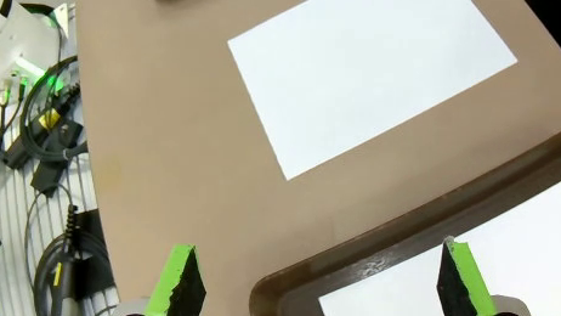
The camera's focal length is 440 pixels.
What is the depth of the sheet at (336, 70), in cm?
53.9
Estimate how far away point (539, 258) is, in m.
0.379
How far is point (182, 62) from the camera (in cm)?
56.1
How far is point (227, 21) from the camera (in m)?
0.570
